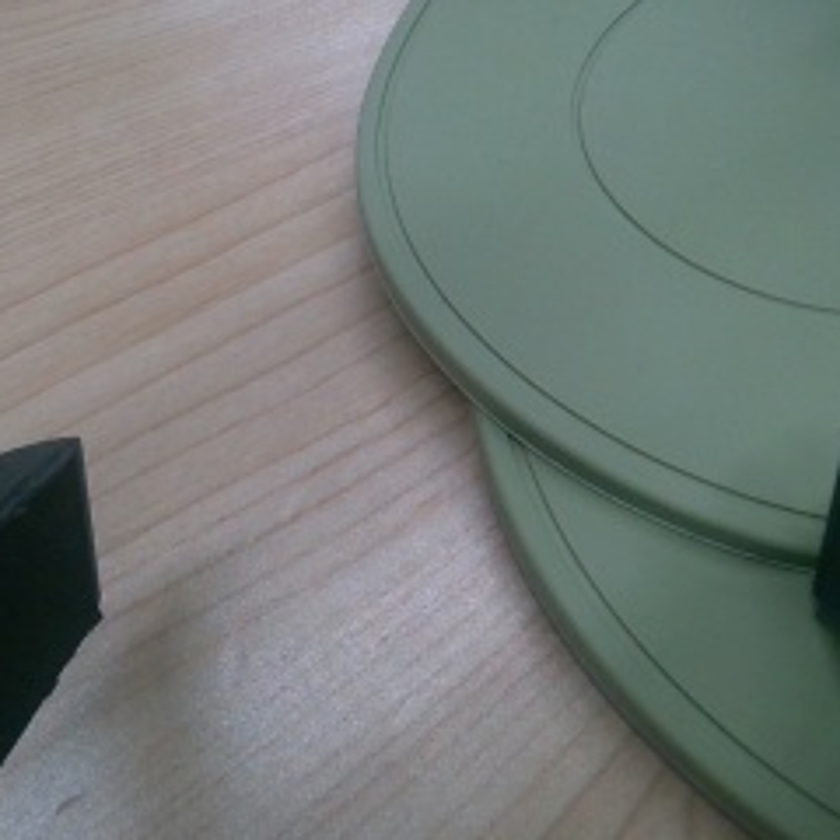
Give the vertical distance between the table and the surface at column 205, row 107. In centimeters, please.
0.0
